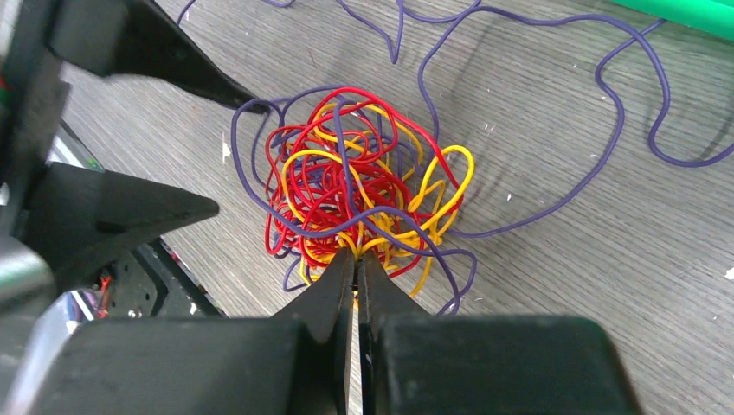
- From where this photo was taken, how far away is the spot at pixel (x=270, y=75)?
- Approx. 24.8cm.
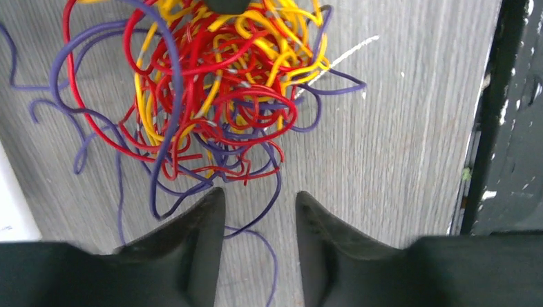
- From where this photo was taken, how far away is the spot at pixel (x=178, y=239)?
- Approx. 8.3cm.
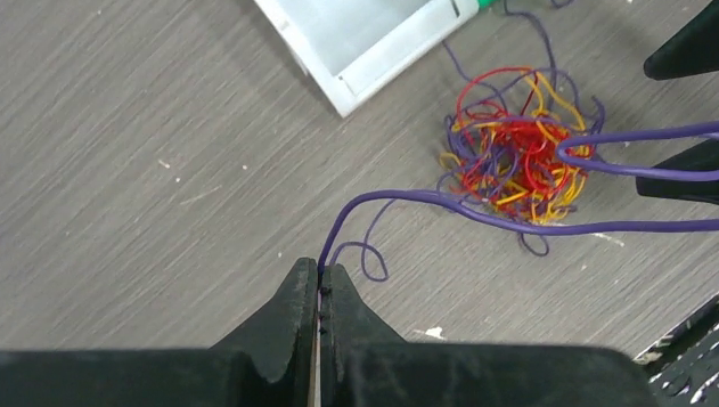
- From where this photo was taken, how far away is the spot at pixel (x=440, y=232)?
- Approx. 36.5cm.
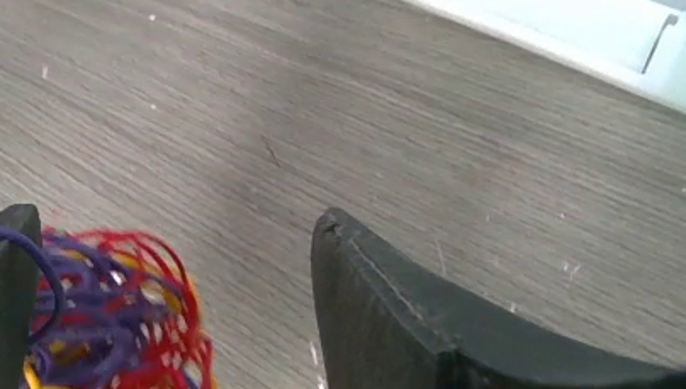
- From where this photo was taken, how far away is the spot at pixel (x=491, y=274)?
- Approx. 27.2cm.
